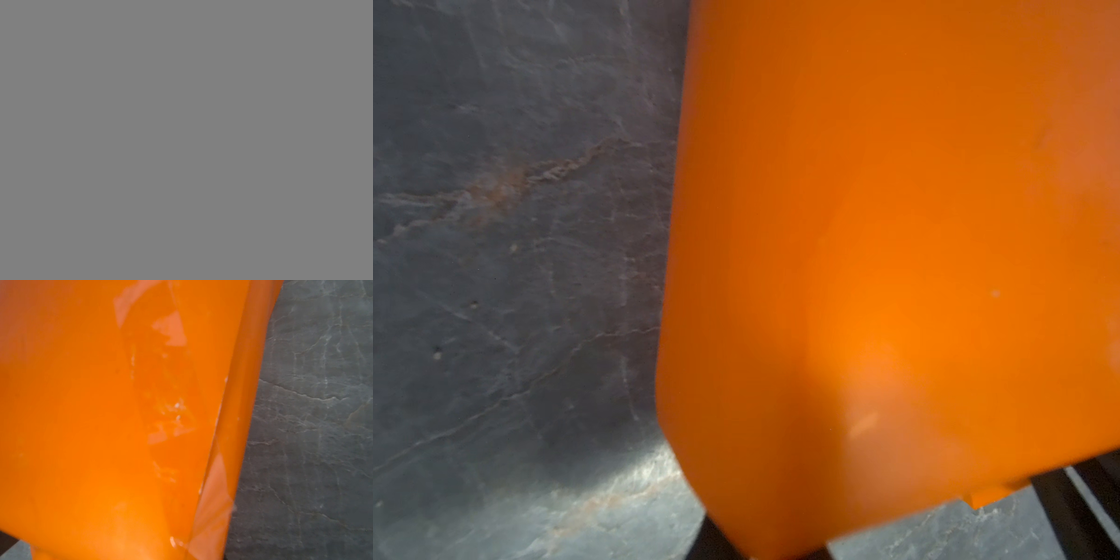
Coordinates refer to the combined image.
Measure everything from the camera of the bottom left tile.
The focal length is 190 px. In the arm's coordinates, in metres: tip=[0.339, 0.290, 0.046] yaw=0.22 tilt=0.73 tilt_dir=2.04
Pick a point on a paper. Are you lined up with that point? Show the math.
Paper: at (79, 410)
Going straight down, the gripper lands at: (200, 534)
Offset right in the picture ~ -0.023 m
Offset up in the picture ~ 0.050 m
Picture right, in the arm's axes = (cos(yaw), sin(yaw)) = (cos(0.22), sin(0.22)) = (0.976, 0.218)
Picture up, in the arm's axes = (-sin(yaw), cos(yaw)) = (-0.218, 0.976)
Move = offset right * picture right + offset up * picture up = -0.023 * (0.976, 0.218) + 0.050 * (-0.218, 0.976) = (-0.033, 0.044) m
Goal = tip + move = (0.339, 0.290) + (-0.033, 0.044) = (0.306, 0.334) m
Length of the move = sqrt((-0.033)**2 + 0.044**2) = 0.055 m
Lined up (within 0.02 m)? 0.055 >= 0.02, so no
